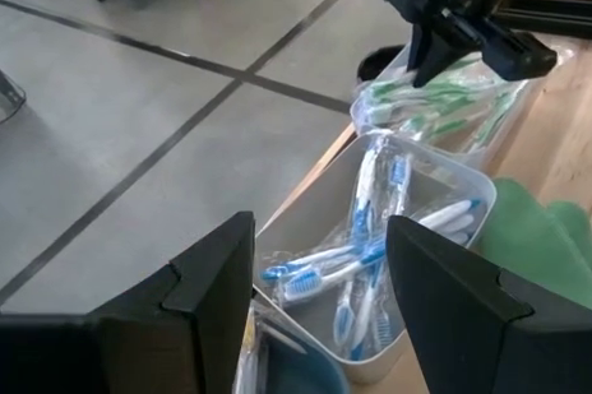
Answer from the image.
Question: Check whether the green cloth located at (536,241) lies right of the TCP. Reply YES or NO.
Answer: YES

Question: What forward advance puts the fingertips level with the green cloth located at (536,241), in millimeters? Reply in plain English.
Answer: Looking down the gripper's axis, the fingertips are behind the green cloth located at (536,241) by 219 mm.

